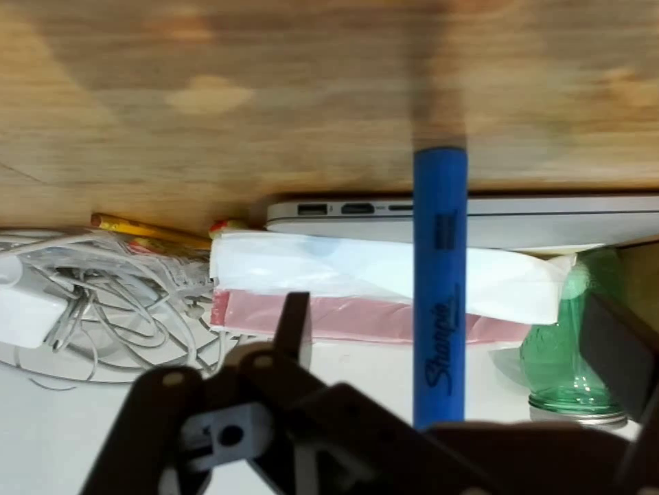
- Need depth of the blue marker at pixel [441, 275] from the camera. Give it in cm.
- ~15.8 cm
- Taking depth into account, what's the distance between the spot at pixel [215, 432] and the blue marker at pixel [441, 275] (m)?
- ~0.082 m
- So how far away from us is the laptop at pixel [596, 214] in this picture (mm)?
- ~222 mm
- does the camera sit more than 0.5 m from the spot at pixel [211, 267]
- no
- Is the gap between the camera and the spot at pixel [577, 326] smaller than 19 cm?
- no
